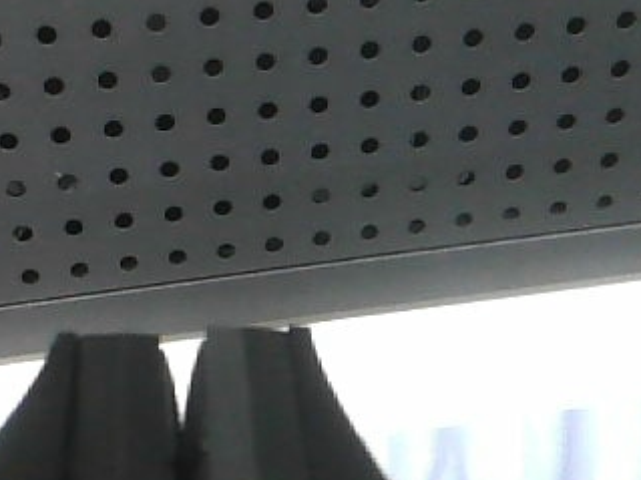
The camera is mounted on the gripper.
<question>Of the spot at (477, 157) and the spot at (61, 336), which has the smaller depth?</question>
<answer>The spot at (61, 336) is nearer the lens.</answer>
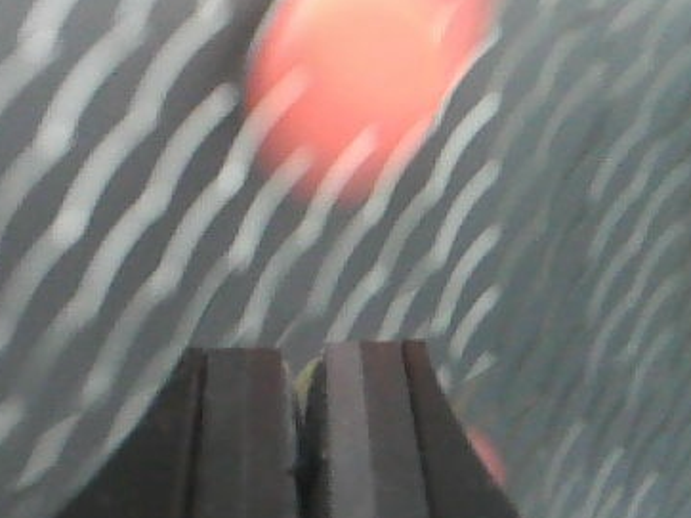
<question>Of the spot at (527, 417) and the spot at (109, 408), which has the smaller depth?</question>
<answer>The spot at (109, 408) is nearer the lens.</answer>
